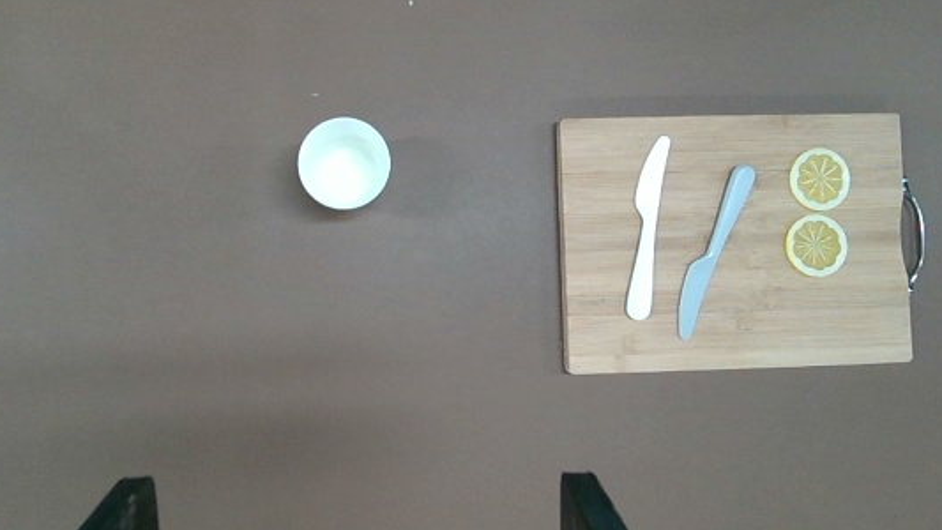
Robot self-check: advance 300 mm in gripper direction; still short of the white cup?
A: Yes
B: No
A

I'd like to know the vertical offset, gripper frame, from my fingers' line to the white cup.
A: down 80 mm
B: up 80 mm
B

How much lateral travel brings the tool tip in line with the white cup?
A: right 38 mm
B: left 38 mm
B

